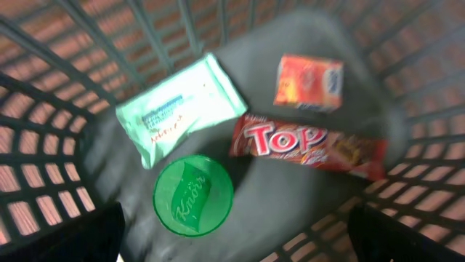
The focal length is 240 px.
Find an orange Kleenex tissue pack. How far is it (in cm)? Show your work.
Position in the image: (310, 76)
Opposite edges: (277, 79), (342, 87)
Size in pixels = sqrt((342 - 277)^2 + (87 - 79)^2) = 65 px
True size: about 7.4 cm
Depth = focal length * true size / size in pixels = 240 * 7.4 / 65 = 27.3 cm
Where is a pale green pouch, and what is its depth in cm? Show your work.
Position in the image: (194, 100)
Opposite edges: (131, 138), (230, 80)
Size in pixels = sqrt((230 - 131)^2 + (138 - 80)^2) = 115 px
True size: about 12.6 cm
Depth = focal length * true size / size in pixels = 240 * 12.6 / 115 = 26.3 cm
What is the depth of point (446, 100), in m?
0.23
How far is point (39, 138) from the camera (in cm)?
20.8
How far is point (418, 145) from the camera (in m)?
0.27
